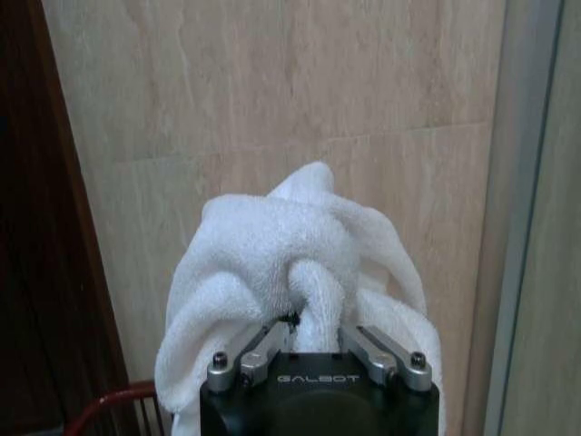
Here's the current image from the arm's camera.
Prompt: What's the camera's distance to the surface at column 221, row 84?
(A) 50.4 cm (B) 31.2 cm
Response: (B)

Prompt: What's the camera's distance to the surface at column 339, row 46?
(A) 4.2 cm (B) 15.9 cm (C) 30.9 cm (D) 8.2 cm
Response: (C)

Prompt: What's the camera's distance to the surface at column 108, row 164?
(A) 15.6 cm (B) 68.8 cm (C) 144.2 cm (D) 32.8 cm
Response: (D)

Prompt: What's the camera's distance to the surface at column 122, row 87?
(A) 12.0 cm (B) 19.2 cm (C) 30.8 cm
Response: (C)

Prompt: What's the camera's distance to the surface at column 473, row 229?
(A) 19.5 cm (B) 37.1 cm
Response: (B)

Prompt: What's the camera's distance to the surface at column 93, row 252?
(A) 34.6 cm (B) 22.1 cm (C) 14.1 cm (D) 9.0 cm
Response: (A)

